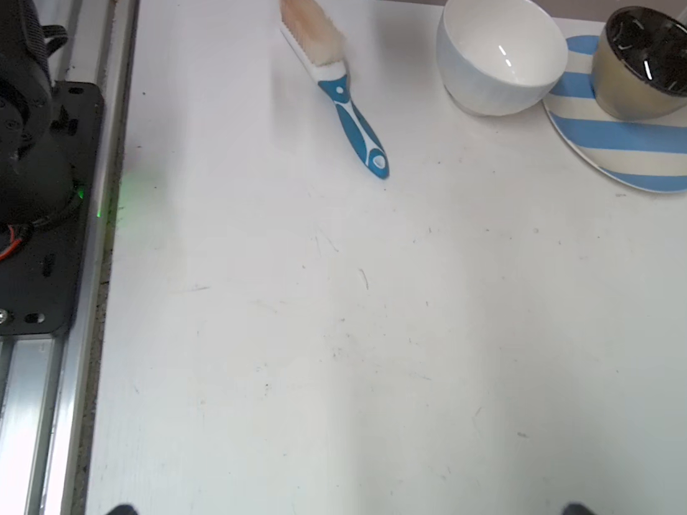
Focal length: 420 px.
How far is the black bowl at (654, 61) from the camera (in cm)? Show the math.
Physical size ~ 11.2 cm
Edges: (623, 120), (677, 21)
Size in the image = sqrt((677 - 623)**2 + (120 - 21)**2) = 113 px
Distance = focal length * physical size / size in the image = 420 * 11.2 / 113 = 41.6 cm
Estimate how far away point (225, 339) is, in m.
0.293
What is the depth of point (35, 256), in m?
0.280
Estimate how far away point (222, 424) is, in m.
0.272
